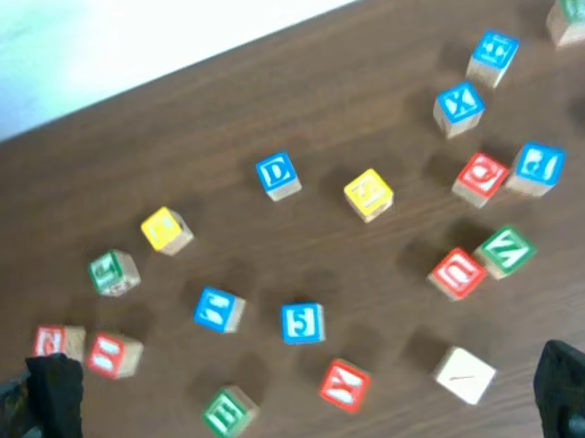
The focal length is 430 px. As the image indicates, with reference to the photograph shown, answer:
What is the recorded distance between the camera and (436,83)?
1.346ft

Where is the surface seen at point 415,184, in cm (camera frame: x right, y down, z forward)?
(11.1, -3.1, 39.1)

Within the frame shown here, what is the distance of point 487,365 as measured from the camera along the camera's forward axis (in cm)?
31.5

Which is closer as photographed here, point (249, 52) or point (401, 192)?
point (401, 192)

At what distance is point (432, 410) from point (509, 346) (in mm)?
80

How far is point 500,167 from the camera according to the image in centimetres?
34.9

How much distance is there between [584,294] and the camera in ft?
1.12

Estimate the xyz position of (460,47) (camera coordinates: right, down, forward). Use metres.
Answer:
(0.161, -0.165, 0.414)

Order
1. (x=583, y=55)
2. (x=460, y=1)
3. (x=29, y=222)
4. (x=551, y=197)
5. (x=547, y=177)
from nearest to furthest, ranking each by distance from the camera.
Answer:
1. (x=547, y=177)
2. (x=551, y=197)
3. (x=583, y=55)
4. (x=460, y=1)
5. (x=29, y=222)

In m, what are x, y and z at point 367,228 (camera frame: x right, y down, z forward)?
(0.067, 0.008, 0.390)

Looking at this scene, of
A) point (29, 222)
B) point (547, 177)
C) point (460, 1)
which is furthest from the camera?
point (29, 222)

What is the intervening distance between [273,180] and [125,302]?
18.9 centimetres

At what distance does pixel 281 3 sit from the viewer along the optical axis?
1.413ft

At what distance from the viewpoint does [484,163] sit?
0.35 metres

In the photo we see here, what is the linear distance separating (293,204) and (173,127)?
0.16 m

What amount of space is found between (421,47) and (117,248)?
0.36 m

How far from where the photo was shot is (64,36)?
1.295 ft

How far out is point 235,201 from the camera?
42.4 cm

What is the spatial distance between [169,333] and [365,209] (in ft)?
0.70

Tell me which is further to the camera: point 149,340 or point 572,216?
point 149,340

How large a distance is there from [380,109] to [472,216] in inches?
5.19

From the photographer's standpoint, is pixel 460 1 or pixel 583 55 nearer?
pixel 583 55

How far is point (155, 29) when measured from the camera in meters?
0.42
